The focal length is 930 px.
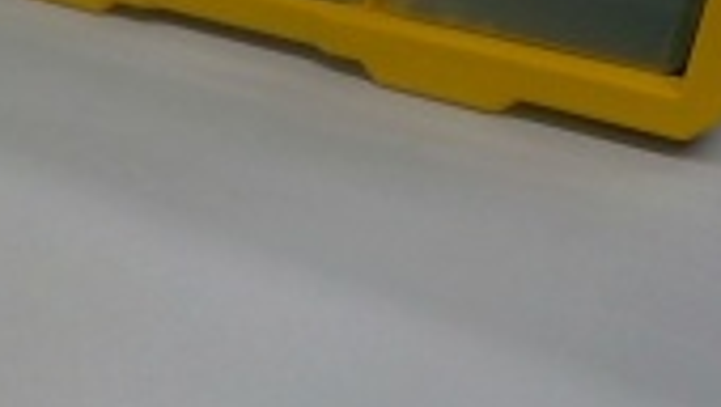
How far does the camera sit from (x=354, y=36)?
0.368 meters

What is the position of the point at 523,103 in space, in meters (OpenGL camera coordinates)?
(0.062, 0.038, -0.367)

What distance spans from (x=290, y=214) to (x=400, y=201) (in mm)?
37

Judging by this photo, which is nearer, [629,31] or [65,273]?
[65,273]

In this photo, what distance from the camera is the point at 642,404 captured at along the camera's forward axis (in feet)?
0.772

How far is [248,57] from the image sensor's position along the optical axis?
39.3cm

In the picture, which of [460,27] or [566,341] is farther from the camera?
[460,27]

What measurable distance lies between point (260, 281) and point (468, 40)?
139mm

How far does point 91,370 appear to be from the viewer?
232 mm

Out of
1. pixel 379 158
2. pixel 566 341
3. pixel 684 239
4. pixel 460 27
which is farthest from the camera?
pixel 460 27

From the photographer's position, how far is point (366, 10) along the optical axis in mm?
370

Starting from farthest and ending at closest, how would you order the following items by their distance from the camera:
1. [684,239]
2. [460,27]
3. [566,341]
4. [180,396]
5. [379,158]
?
[460,27], [379,158], [684,239], [566,341], [180,396]

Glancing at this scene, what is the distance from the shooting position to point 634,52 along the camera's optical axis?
33.5 cm

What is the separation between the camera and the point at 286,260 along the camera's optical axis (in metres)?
0.276

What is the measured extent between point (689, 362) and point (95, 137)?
8.30 inches

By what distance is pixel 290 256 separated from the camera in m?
0.278

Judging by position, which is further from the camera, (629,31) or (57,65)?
(57,65)

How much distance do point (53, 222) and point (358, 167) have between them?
4.15 inches

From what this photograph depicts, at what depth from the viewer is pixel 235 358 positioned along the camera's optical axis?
0.239 meters

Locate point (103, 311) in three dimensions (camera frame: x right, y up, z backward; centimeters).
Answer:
(-7.2, -3.0, -25.1)

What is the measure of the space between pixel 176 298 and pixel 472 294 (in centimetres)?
8.5

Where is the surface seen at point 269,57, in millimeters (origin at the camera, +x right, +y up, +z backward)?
(-40, 62, -394)

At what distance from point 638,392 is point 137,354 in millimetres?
129
